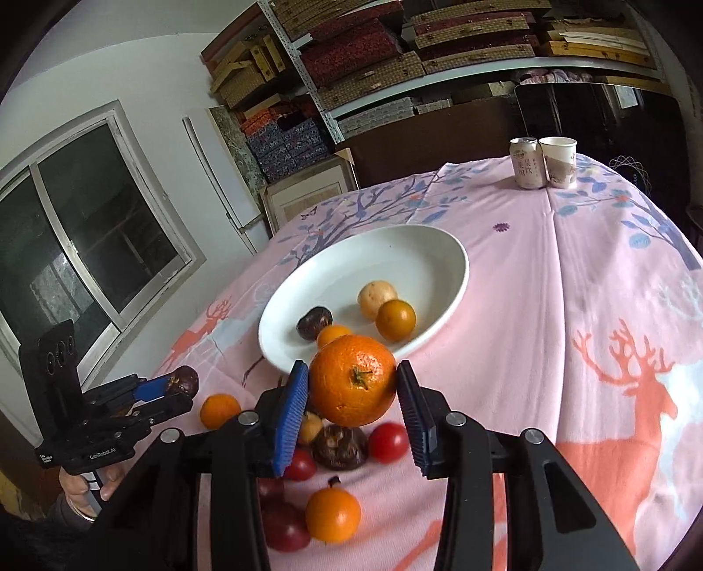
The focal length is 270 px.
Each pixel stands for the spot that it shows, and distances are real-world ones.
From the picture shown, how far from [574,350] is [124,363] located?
1.427 metres

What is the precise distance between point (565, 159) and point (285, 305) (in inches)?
20.30

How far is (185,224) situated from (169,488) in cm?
154.0

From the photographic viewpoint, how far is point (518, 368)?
0.180 m

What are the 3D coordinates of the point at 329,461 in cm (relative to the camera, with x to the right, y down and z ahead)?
(-1.8, 11.9, 17.2)

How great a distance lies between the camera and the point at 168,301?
3.677 ft

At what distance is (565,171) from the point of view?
319 mm

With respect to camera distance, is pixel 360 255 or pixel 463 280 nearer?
pixel 463 280

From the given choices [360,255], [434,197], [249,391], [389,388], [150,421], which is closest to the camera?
[389,388]

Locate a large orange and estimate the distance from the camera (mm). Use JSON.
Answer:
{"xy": [353, 380], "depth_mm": 114}

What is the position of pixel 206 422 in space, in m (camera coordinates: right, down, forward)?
(-0.151, 0.127, 0.228)

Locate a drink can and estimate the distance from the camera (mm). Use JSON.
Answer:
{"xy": [525, 162], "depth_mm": 361}

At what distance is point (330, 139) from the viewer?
4.364ft

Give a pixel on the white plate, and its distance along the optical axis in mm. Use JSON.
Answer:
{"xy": [395, 250], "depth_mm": 376}

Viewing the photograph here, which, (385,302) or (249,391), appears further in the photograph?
(249,391)

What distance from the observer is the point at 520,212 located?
34.5 centimetres

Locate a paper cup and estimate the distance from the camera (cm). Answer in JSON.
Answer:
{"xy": [559, 160], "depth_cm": 31.1}

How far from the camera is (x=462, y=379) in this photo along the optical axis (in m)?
0.199

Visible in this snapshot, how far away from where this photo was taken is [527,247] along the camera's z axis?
28.1cm

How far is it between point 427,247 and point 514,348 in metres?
0.182

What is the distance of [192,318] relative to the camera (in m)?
1.233
